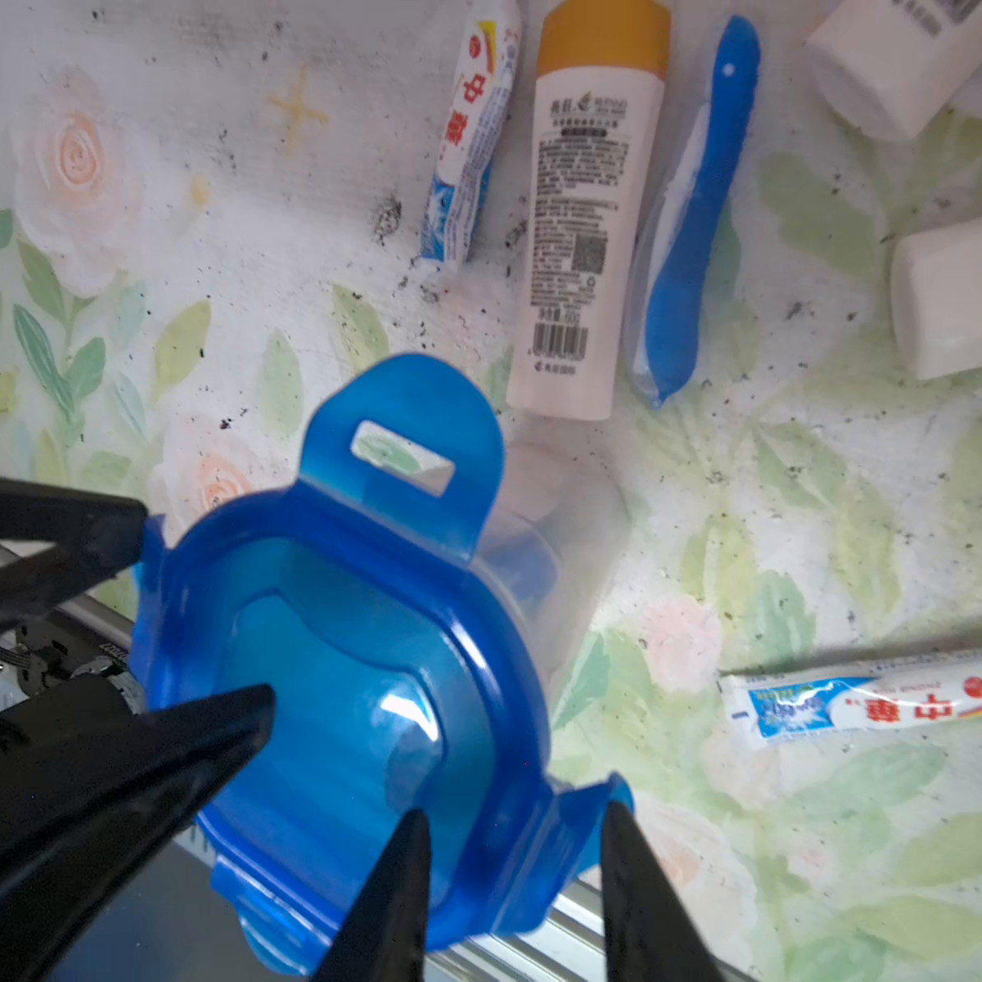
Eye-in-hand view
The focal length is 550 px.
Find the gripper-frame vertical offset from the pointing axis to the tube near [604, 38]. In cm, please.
13.3 cm up

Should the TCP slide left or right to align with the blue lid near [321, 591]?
Left

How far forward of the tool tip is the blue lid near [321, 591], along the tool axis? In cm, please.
About 1.4 cm

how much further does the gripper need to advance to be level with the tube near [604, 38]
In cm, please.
About 14.7 cm

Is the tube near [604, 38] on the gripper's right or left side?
Right

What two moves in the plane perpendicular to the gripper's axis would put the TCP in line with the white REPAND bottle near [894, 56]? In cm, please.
9.8 cm to the right, then 12.3 cm up

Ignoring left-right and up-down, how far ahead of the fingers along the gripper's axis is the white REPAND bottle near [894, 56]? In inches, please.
About 4.5 in

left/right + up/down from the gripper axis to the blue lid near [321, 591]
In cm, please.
3.2 cm to the left, then 3.6 cm up

